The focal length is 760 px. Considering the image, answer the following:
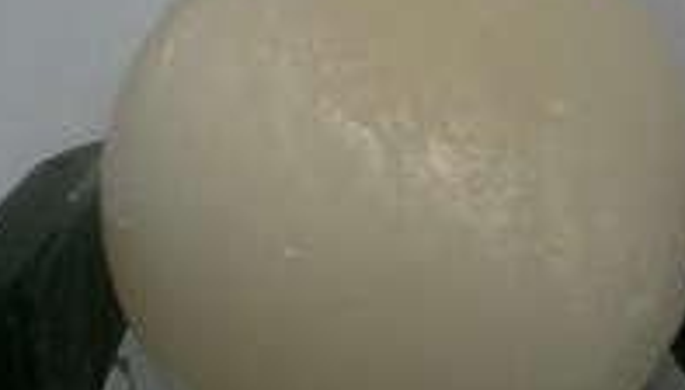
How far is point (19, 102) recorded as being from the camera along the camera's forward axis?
0.116 metres

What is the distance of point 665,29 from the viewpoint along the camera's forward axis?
0.111 metres

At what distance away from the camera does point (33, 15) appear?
0.119 meters

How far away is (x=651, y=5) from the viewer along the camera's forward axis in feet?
0.369

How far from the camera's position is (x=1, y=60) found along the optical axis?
4.62 inches

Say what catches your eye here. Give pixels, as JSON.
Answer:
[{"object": "cream soap", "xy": [401, 193]}]
